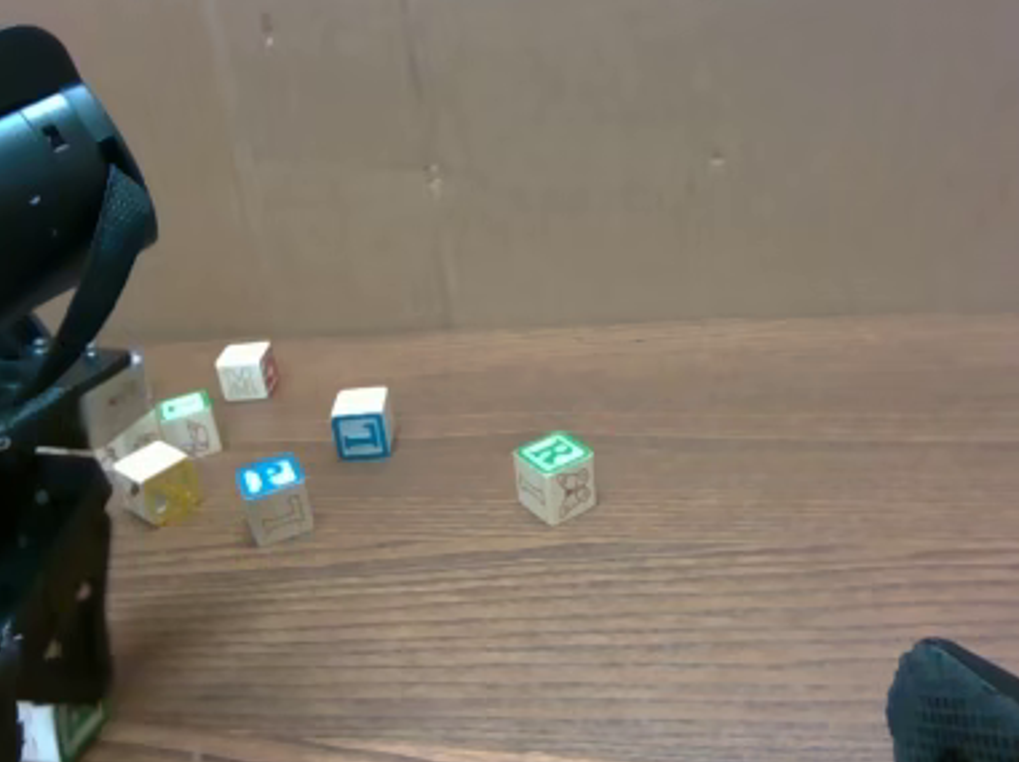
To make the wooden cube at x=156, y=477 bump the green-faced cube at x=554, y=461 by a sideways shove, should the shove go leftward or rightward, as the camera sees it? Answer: Rightward.
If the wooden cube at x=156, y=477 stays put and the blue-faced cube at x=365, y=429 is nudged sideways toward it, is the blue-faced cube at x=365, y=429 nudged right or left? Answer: Left.
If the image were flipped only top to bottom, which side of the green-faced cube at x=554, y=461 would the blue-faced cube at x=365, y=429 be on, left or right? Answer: Left.
